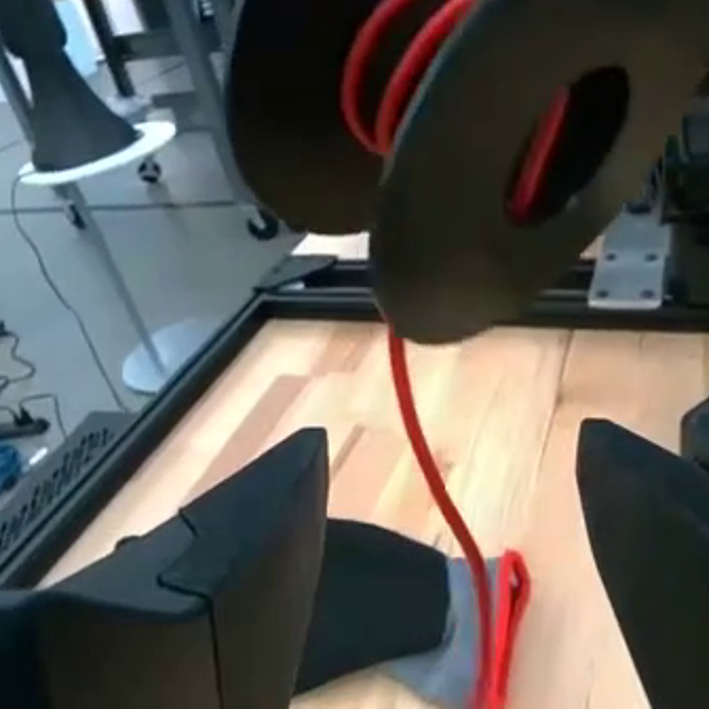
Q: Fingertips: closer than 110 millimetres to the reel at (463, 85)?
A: Yes
